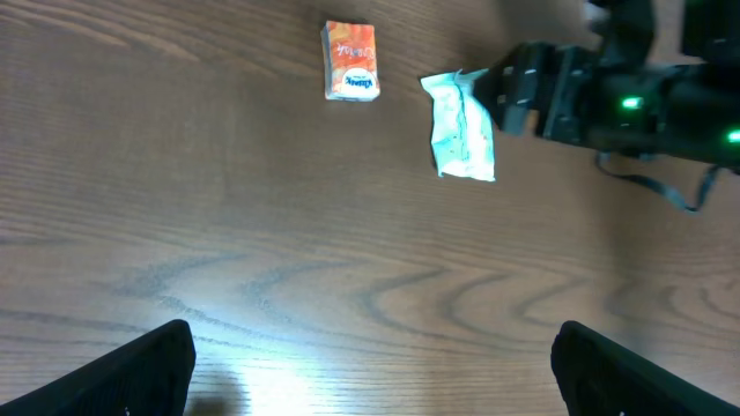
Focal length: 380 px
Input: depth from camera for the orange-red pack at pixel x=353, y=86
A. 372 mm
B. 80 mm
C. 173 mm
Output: A. 372 mm
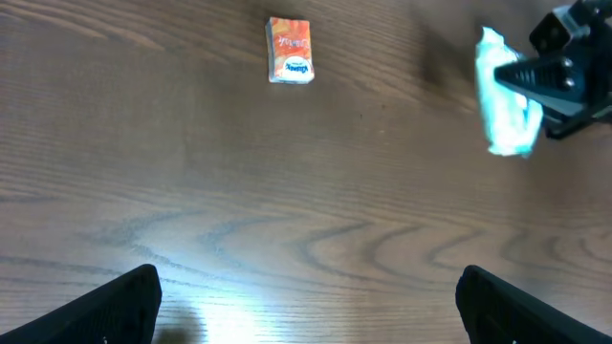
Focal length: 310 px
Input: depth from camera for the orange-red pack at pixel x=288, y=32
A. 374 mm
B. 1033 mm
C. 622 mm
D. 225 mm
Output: A. 374 mm
